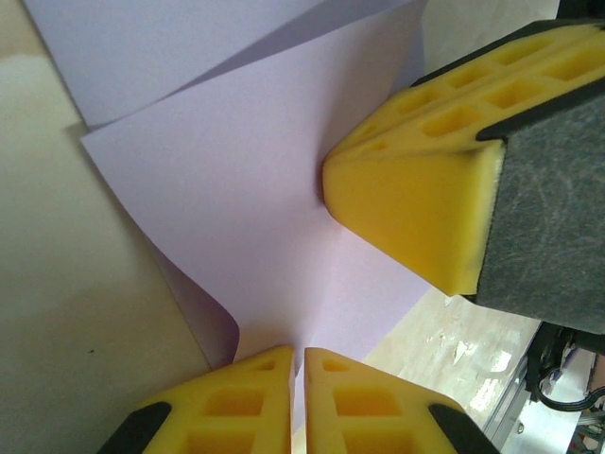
Q: For the log: distance between the sheet located at (x=237, y=188) and pixel (x=182, y=189)? Tell me briefly.
A: Around 1.2 cm.
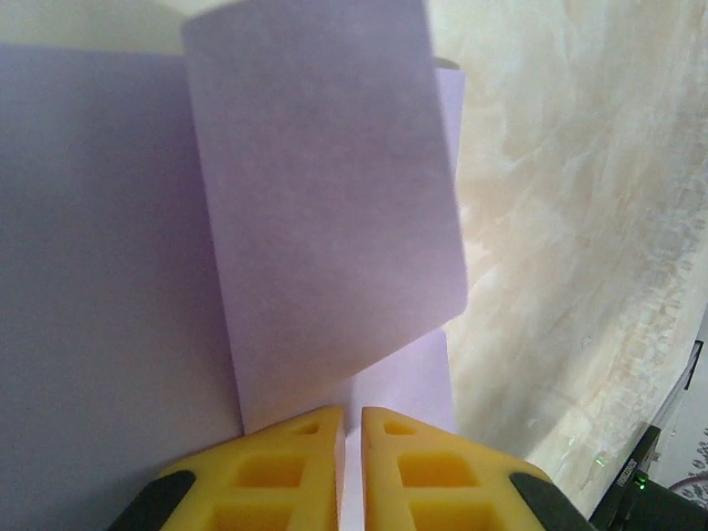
Q: For the log: distance between the paper located at (x=321, y=221) and pixel (x=645, y=344)? Tell me briefly.
A: Around 33.7 cm.
